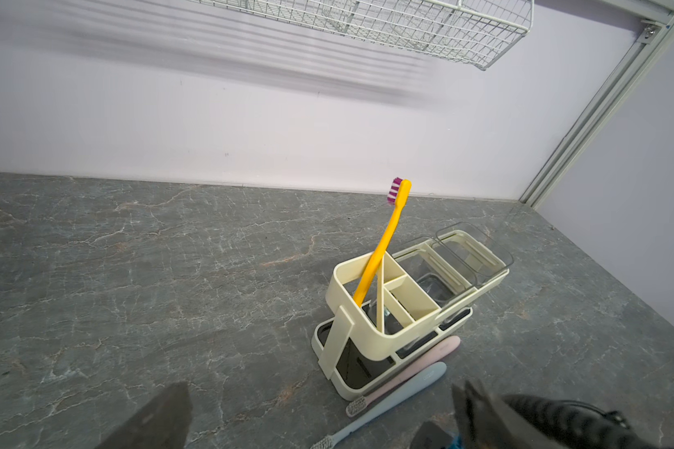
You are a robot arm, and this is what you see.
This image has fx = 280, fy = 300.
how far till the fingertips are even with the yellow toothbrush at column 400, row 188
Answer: 18cm
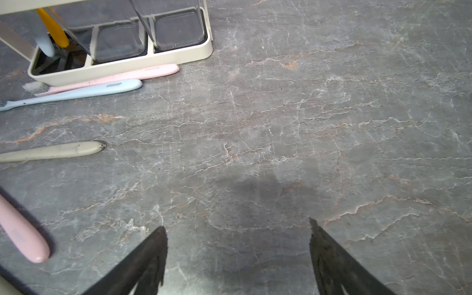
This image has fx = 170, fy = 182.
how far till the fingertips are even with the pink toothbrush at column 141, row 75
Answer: 16cm
